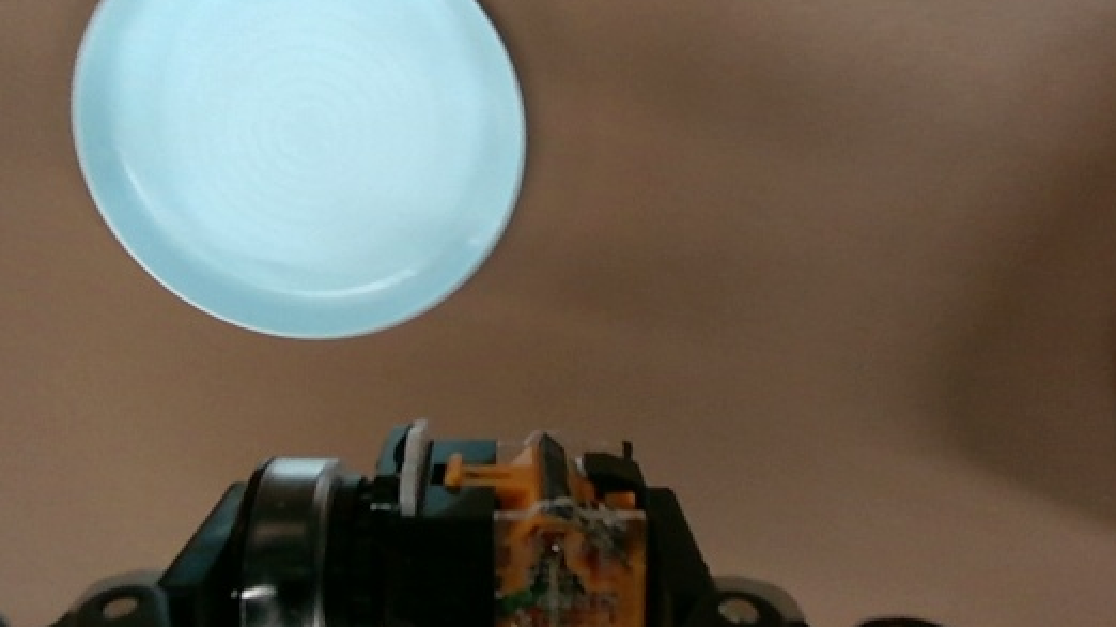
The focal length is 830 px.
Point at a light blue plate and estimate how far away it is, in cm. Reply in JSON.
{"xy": [298, 112], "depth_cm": 35.8}
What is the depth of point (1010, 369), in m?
0.432
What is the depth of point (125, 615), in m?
0.109
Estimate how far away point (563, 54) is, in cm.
36.0
